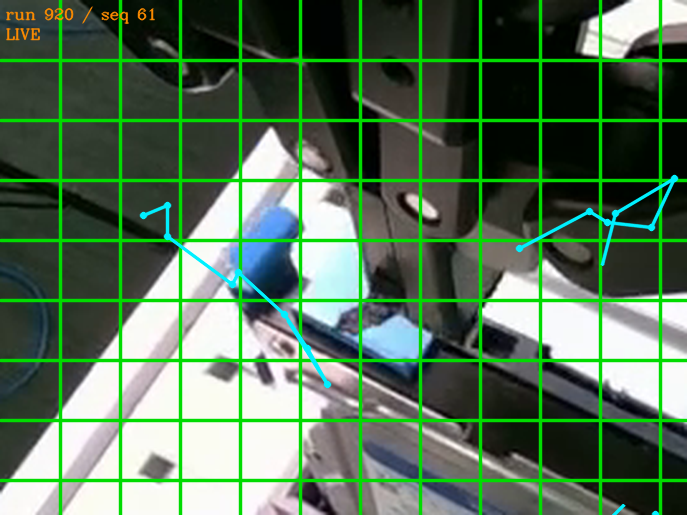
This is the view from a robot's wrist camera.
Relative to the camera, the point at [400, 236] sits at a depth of 13.5 centimetres.
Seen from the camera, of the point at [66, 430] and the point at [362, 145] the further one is the point at [66, 430].
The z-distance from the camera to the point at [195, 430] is 35.2 centimetres.
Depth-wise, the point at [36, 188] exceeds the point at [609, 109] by 114.7 centimetres.
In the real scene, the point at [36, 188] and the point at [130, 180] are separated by 17.4 centimetres, point to point.
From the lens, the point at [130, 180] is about 141.1 centimetres away.
